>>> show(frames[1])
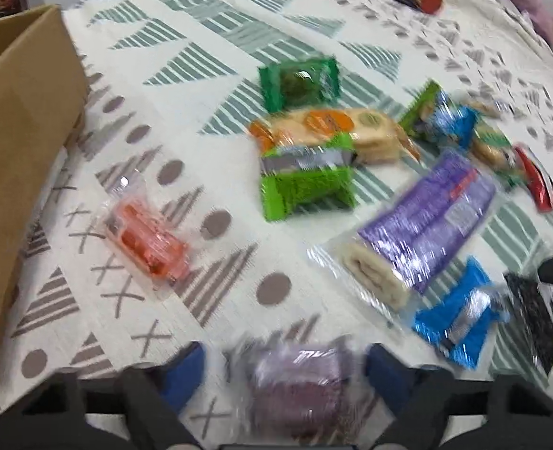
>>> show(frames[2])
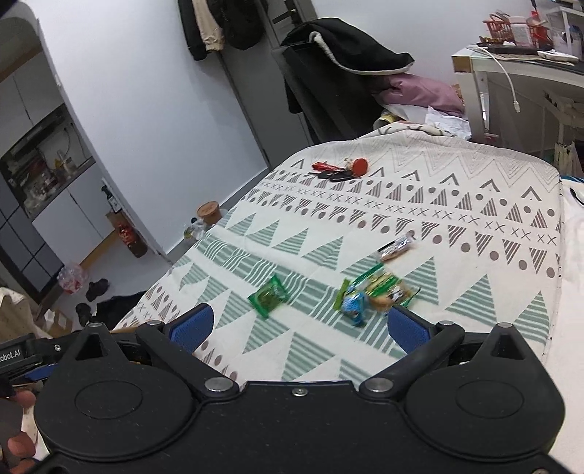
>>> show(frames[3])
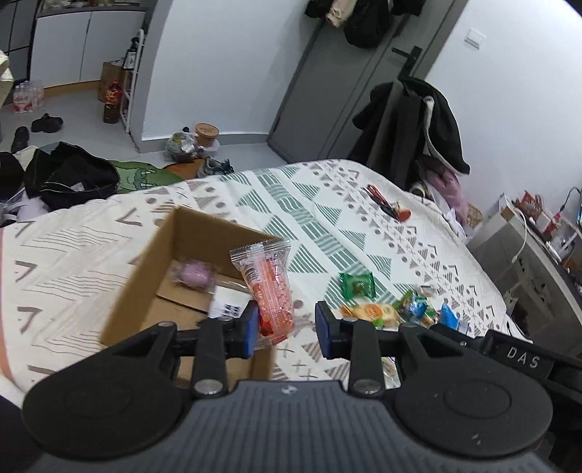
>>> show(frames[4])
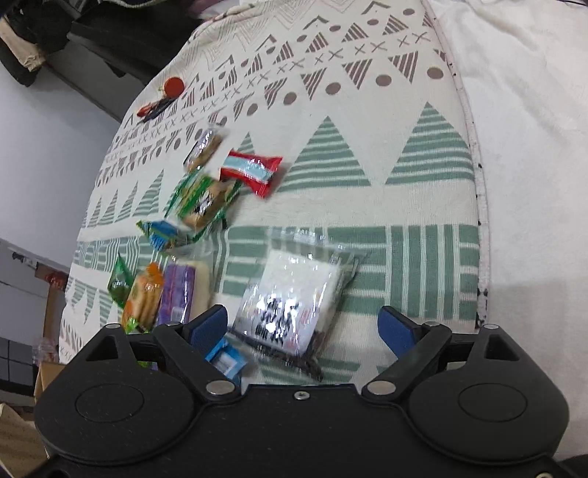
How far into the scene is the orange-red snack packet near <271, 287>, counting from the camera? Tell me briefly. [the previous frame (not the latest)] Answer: Maybe 138 mm.
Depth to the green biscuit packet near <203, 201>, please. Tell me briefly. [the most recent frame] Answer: 217 mm, roughly.
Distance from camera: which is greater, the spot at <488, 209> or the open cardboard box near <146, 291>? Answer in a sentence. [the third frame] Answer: The more distant is the spot at <488, 209>.
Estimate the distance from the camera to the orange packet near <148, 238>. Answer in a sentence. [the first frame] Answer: I'd estimate 163 mm.
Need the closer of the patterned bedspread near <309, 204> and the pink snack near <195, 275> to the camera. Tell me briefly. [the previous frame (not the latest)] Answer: Going with the pink snack.
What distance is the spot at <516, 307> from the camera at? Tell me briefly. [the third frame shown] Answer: Depth: 767 mm.
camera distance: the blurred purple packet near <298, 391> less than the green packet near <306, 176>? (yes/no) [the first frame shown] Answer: yes
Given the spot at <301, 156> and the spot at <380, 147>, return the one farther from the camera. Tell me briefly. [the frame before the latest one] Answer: The spot at <301, 156>.
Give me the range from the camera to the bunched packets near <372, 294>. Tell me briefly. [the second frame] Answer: Approximately 321 mm.
